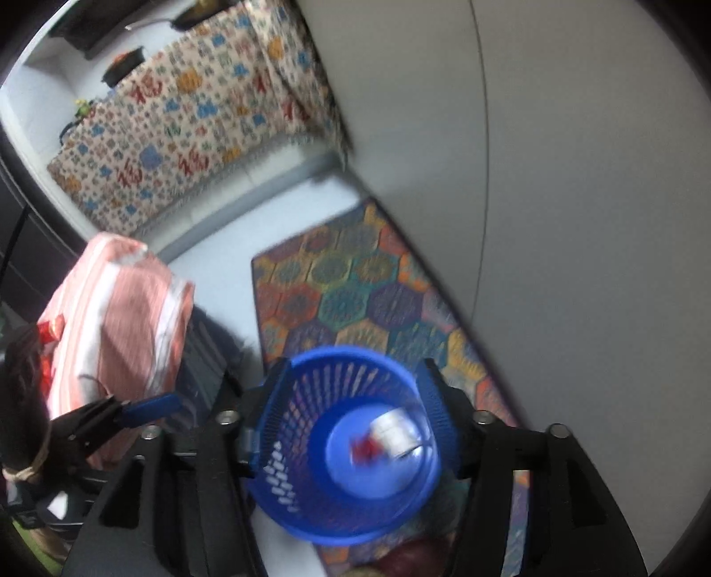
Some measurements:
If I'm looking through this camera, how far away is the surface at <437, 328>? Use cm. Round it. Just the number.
59
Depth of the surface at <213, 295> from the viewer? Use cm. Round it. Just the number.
88
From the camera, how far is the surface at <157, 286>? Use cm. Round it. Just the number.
33
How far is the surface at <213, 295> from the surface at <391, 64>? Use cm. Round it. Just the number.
87
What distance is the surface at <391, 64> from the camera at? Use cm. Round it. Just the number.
25
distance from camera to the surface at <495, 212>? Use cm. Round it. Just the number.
25
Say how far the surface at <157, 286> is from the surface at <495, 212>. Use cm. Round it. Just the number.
45
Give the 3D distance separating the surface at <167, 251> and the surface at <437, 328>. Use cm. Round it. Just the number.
117
